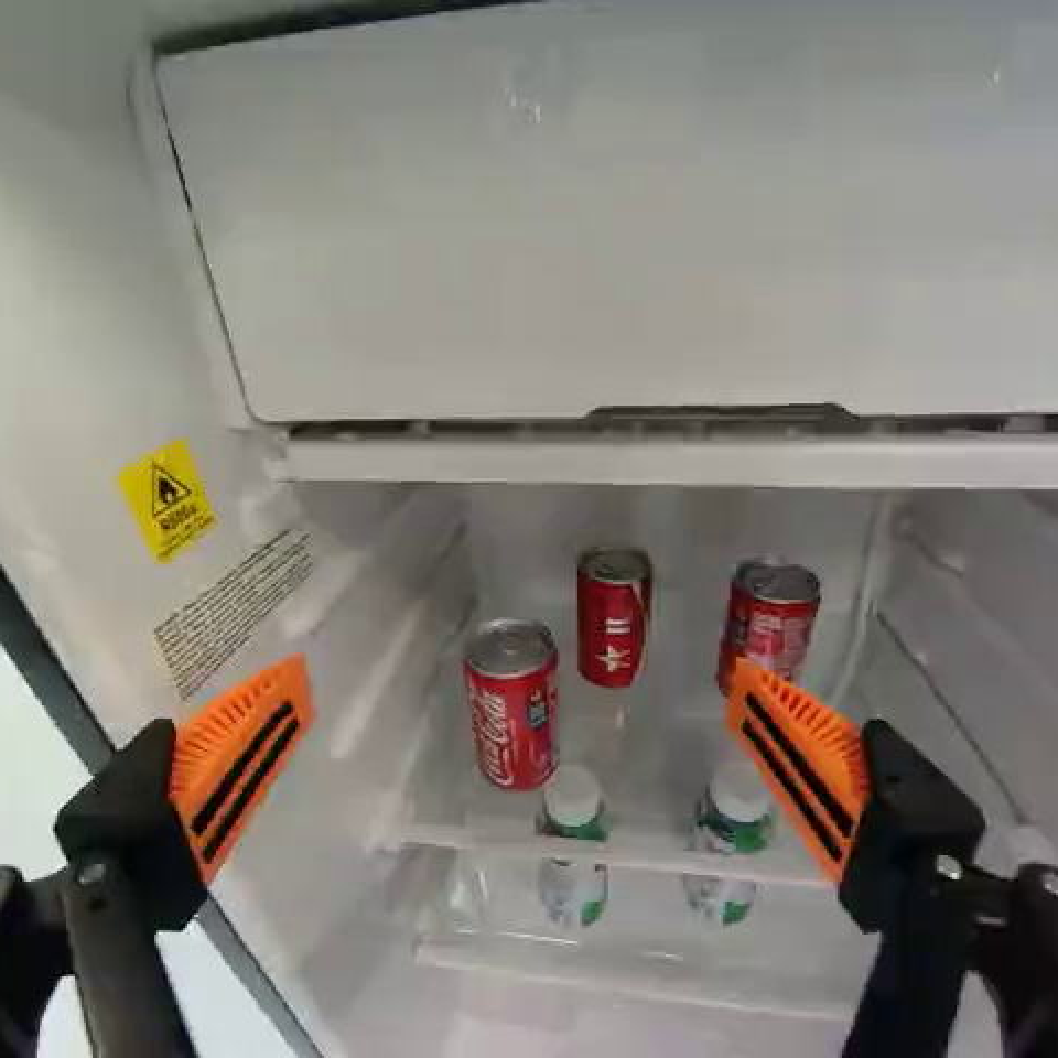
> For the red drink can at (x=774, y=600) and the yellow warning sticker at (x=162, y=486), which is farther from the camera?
It's the red drink can.
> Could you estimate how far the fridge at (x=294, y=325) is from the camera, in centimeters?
Estimated at 17.6 cm.
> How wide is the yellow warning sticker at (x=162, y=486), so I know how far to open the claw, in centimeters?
I'd say 2.5 cm.
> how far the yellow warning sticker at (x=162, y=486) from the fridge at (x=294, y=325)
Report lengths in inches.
Somewhere around 2.7 in.
